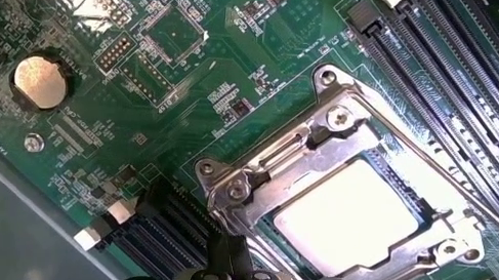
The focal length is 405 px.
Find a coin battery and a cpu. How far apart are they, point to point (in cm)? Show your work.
Coin battery: at (40, 80), depth ≈ 14.8 cm
Cpu: at (345, 216), depth ≈ 15.1 cm
Gap in the image plane ≈ 12.4 cm
Depth gap = 15.1 − 14.8 = 0.3 cm
Total distance = √(gap in the image plane² + depth gap²) = √(12.4² + 0.3²) = 12.4 cm
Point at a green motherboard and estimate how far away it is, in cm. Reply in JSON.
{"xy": [177, 37], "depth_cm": 14.1}
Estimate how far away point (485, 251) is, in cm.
15.8
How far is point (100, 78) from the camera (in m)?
0.150
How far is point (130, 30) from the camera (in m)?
0.142
